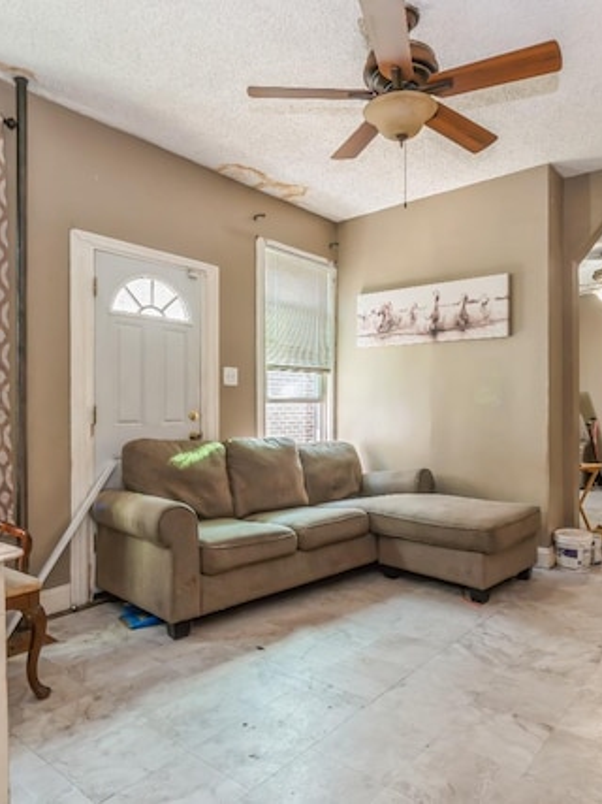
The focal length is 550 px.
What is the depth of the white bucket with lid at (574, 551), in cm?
390.6
